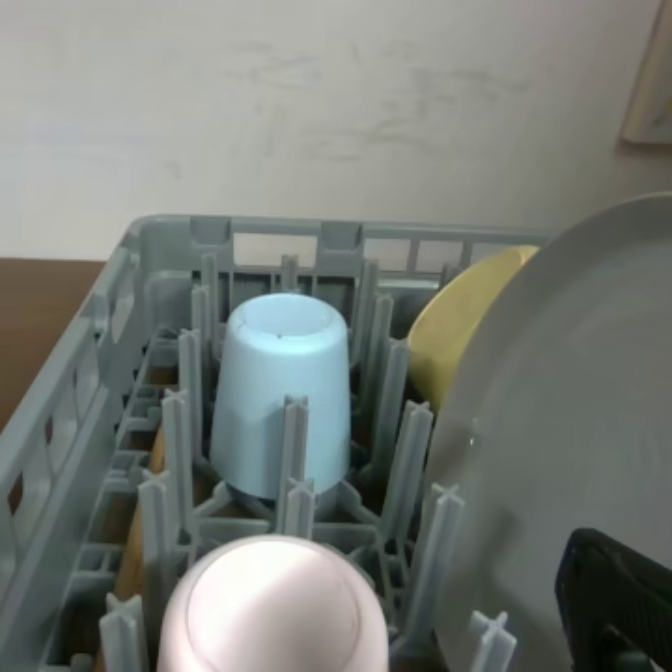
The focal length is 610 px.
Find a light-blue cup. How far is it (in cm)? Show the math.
Location: (288, 333)
Edge pixels: (217, 395), (348, 395)
Span in pixels = 348 - 217 = 131 px
Actual span ≈ 6.5 cm
Depth = focal length * actual span / span in pixels = 610 * 6.5 / 131 = 30.3 cm
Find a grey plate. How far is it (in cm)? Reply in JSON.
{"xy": [644, 422], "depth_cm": 20.4}
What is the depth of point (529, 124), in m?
0.565
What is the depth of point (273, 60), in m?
0.540
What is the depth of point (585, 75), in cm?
54.4
